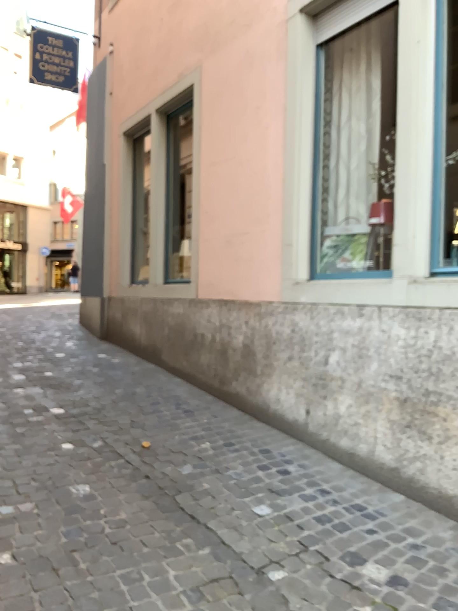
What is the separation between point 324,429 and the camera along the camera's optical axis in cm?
350

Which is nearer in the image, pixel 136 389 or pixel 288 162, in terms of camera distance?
pixel 288 162

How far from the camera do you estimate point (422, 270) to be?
302 centimetres

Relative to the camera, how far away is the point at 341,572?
7.19 feet

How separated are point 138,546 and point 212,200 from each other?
132 inches

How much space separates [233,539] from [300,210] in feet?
8.07

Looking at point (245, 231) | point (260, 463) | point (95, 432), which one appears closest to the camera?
point (260, 463)

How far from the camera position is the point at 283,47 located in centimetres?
396

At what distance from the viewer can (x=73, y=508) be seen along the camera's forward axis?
255 cm

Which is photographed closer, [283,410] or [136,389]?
[283,410]

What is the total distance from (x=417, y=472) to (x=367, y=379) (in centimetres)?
61

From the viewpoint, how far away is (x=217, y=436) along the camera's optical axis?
12.1 ft

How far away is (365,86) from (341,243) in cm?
121

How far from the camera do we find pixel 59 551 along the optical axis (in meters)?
2.19

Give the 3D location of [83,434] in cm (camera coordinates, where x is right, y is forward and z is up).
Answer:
(-101, 356, -90)

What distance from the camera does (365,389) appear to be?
127 inches

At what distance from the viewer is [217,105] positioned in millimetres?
4863

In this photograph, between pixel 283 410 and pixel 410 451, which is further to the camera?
pixel 283 410

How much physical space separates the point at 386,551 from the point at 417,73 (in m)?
2.58

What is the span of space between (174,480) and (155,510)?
1.24 feet

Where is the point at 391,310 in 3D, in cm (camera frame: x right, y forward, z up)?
(96, 306, -4)

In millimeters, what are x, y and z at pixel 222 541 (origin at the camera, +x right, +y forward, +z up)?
(-38, 2375, -1100)

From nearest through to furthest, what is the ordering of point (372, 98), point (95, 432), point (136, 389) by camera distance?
point (95, 432) → point (372, 98) → point (136, 389)
